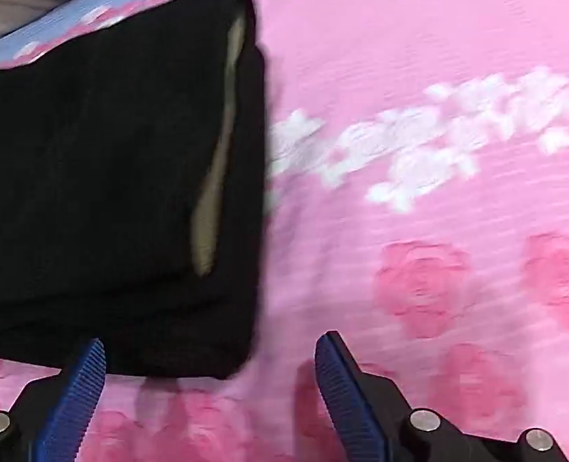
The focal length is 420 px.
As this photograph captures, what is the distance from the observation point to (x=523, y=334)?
0.123m

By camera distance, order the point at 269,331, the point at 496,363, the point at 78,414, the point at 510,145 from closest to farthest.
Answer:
the point at 78,414
the point at 496,363
the point at 269,331
the point at 510,145

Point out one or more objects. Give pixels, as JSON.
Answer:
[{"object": "pants", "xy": [73, 183]}]

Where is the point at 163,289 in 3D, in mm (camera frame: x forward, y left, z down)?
(124, 37, 18)

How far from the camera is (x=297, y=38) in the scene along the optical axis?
25.5cm

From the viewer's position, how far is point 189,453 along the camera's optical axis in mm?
121

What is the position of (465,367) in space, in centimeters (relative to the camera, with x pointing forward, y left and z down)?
(12.3, -6.1, 4.4)

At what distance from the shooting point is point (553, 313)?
12.4 centimetres

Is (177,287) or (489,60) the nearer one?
(177,287)

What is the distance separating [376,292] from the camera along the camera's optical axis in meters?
0.146

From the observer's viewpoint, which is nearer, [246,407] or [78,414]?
[78,414]

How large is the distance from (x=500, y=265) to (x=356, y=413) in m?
0.088

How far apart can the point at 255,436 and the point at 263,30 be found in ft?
0.838

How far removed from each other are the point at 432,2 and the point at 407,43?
64 mm

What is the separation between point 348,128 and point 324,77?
0.047 metres

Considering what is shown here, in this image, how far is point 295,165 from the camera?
0.189 m

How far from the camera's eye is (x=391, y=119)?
193mm

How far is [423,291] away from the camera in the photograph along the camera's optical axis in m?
0.142
